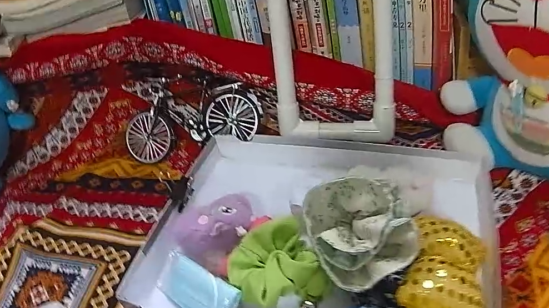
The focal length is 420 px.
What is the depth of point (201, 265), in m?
0.351
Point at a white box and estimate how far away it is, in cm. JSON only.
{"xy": [488, 201], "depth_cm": 32.1}
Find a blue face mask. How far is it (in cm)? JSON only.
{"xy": [200, 287], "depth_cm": 33.3}
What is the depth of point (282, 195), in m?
0.423
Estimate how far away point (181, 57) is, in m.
0.469
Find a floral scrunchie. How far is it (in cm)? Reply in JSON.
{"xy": [353, 228], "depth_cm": 29.6}
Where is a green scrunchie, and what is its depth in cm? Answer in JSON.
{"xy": [276, 271], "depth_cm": 29.7}
